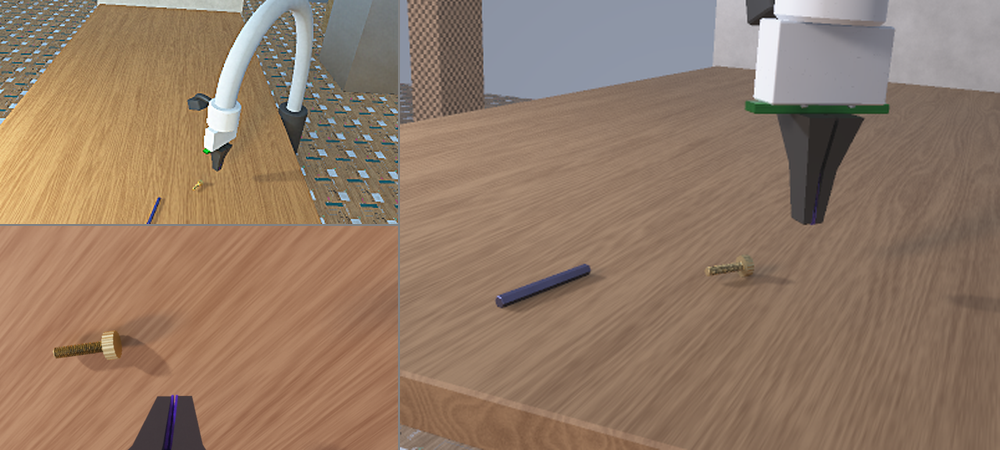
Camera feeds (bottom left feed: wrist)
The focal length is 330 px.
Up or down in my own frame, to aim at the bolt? Up.
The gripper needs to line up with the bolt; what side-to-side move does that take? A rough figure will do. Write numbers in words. Left by four centimetres.
